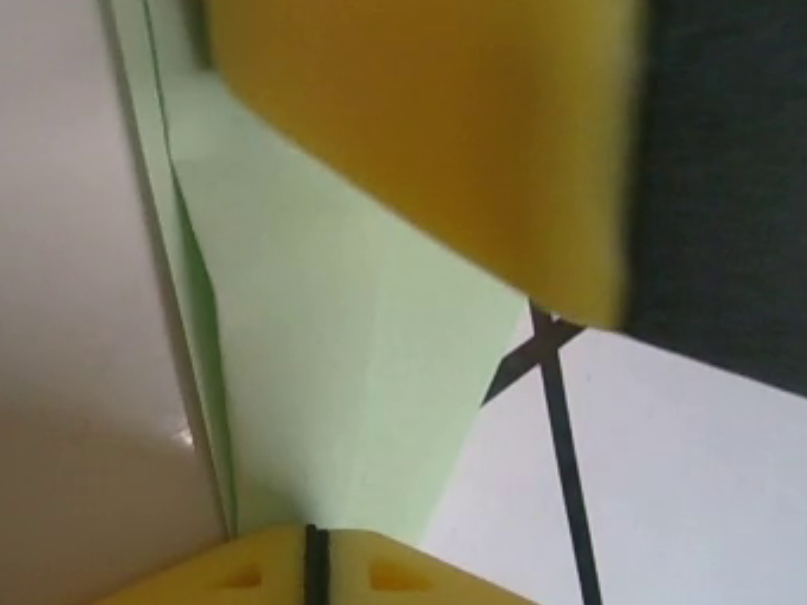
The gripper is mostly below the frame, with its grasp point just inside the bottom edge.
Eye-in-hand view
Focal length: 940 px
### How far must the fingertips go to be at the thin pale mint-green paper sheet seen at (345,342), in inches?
Close to 0.9 in.

